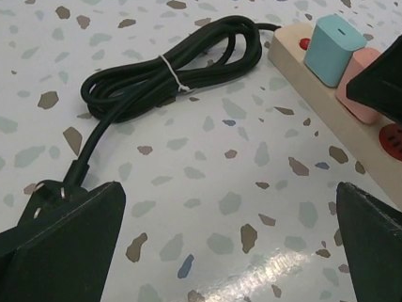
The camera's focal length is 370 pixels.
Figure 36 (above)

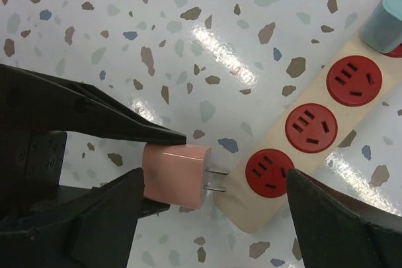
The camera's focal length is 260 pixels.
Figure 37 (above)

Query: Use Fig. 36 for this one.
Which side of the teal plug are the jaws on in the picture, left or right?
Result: Left
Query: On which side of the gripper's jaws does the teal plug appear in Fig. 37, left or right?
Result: Right
